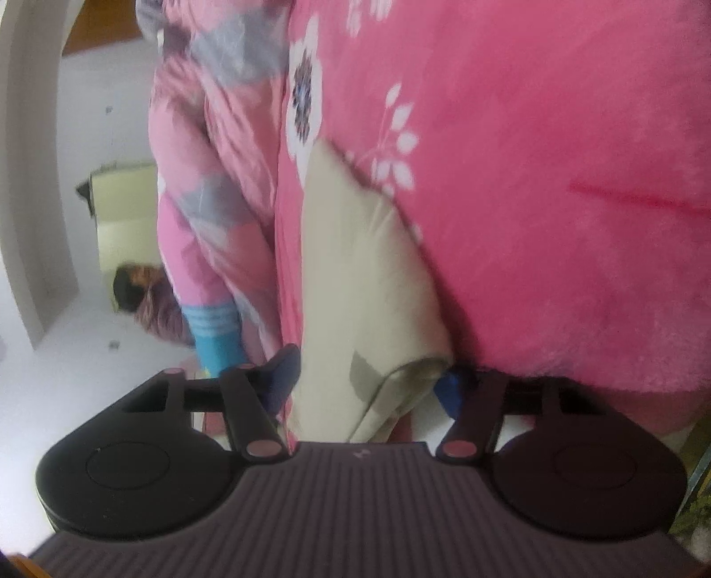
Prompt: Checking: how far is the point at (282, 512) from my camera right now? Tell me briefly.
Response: Roughly 0.042 m.

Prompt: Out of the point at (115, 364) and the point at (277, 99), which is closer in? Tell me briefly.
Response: The point at (277, 99), it seems.

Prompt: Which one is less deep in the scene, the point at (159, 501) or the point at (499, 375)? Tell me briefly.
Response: The point at (159, 501), it seems.

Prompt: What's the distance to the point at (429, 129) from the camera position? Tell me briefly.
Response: Approximately 0.134 m.

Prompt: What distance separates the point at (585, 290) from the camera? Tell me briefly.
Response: 0.078 m from the camera.

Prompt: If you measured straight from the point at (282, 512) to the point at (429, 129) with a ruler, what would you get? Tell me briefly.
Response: Best guess: 0.144 m.

